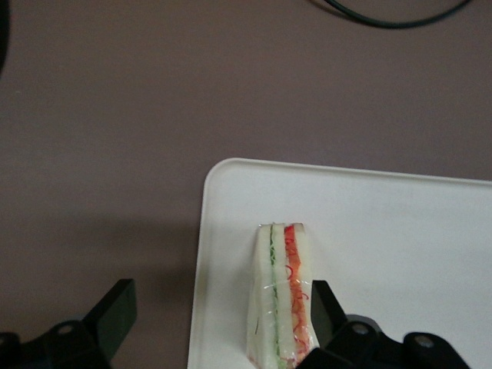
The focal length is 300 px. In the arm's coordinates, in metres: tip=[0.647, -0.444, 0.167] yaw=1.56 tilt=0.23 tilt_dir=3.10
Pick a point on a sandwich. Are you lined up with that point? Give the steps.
Sandwich: pixel (282, 297)
Going straight down, the gripper lands at: (235, 246)
Error right in the picture ≈ 0.044 m
Error up in the picture ≈ -0.040 m
Picture right, in the arm's axes = (cos(yaw), sin(yaw)) = (cos(1.56), sin(1.56)) = (0.011, 1.000)
Picture up, in the arm's axes = (-sin(yaw), cos(yaw)) = (-1.000, 0.011)
Move = error right · picture right + error up · picture up = 0.044 · (0.011, 1.000) + (-0.040) · (-1.000, 0.011) = (0.040, 0.044) m
Goal = tip + move = (0.647, -0.444) + (0.040, 0.044) = (0.687, -0.400) m
Distance to move = √(0.040² + 0.044²) = 0.059 m
Lined up (within 0.02 m)? 0.059 ≥ 0.02, so no
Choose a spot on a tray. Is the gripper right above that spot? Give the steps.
Tray: pixel (399, 216)
Going straight down, the gripper lands at: (235, 246)
Error right in the picture ≈ 0.184 m
Error up in the picture ≈ 0.030 m
Picture right, in the arm's axes = (cos(yaw), sin(yaw)) = (cos(1.56), sin(1.56)) = (0.011, 1.000)
Picture up, in the arm's axes = (-sin(yaw), cos(yaw)) = (-1.000, 0.011)
Move = error right · picture right + error up · picture up = 0.184 · (0.011, 1.000) + 0.030 · (-1.000, 0.011) = (-0.028, 0.184) m
Goal = tip + move = (0.647, -0.444) + (-0.028, 0.184) = (0.619, -0.260) m
Distance to move = √((-0.028)² + 0.184²) = 0.186 m
Lined up (within 0.02 m)? 0.186 ≥ 0.02, so no
